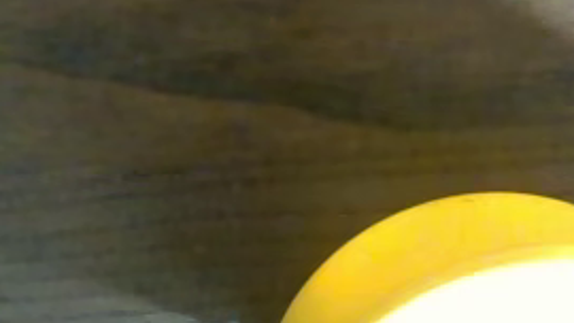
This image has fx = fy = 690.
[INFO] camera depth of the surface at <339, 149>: 0.10 m
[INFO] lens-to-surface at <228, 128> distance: 0.10 m
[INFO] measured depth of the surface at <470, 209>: 0.10 m
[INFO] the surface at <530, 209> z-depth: 0.10 m
